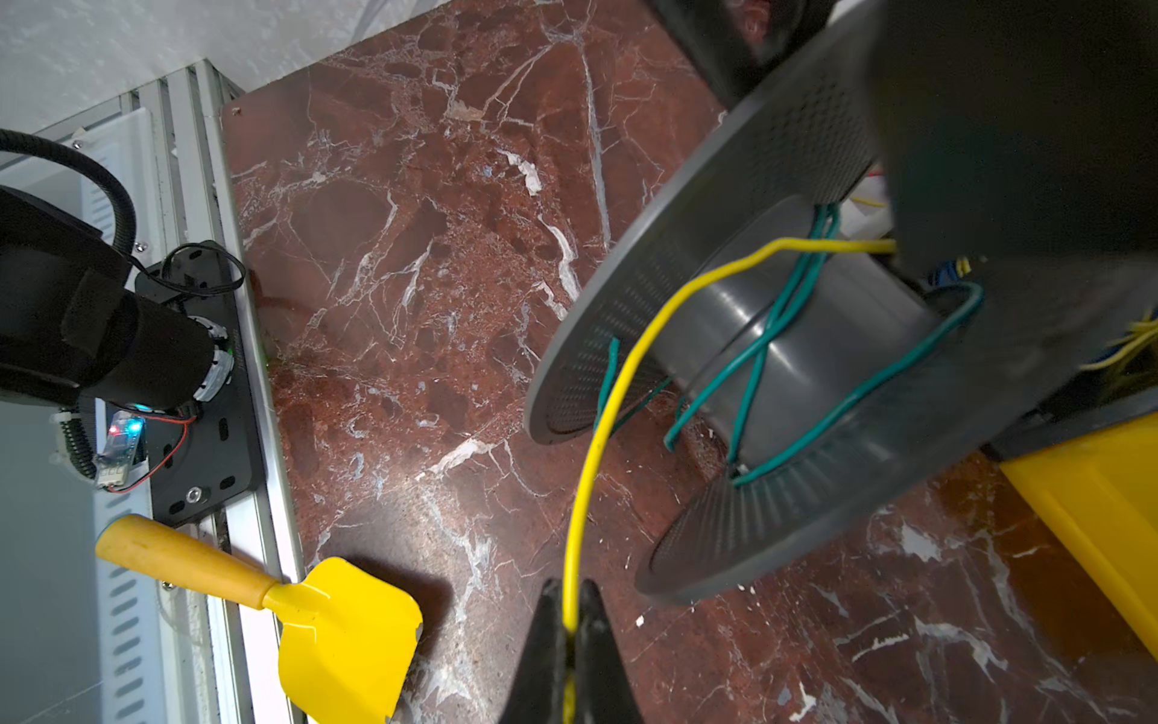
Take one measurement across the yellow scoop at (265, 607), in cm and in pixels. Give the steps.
Real size ≈ 19.7 cm
Edge pixels: (109, 525), (403, 680)
Apparent size = sqrt((403 - 109)^2 + (680 - 525)^2) = 332 px
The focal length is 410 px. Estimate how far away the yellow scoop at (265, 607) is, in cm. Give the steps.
Depth = focal length * real size / apparent size = 410 * 19.7 / 332 = 24.3 cm
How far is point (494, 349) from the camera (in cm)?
28.6
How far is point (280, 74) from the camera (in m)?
0.44
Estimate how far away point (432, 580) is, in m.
0.25
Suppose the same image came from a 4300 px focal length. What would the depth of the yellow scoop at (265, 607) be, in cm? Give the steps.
Depth = focal length * real size / apparent size = 4300 * 19.7 / 332 = 255.2 cm
